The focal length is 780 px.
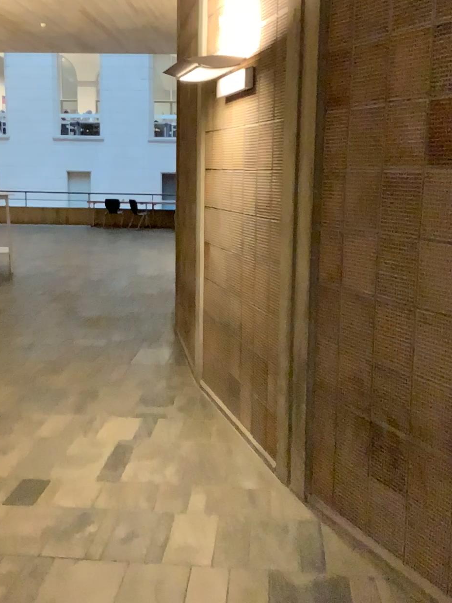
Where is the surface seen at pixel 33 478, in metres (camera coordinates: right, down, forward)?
(-0.96, 0.88, 3.88)

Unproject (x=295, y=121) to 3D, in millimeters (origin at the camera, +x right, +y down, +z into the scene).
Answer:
(329, -861, 3703)

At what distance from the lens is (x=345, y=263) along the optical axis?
331 cm

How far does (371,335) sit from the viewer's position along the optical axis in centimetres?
316

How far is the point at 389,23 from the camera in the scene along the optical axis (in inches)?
115

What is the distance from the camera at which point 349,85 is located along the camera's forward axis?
3.22m

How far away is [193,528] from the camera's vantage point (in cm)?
342

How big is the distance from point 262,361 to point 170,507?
972 millimetres

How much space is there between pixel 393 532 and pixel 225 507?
866 mm

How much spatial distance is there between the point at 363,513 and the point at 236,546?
1.79ft

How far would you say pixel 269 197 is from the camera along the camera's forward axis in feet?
13.3

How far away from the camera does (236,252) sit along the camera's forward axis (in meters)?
4.63

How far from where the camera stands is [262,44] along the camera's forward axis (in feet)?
13.0

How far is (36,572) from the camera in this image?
3003 millimetres

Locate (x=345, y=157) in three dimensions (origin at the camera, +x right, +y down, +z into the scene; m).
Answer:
(0.50, -0.61, 3.27)
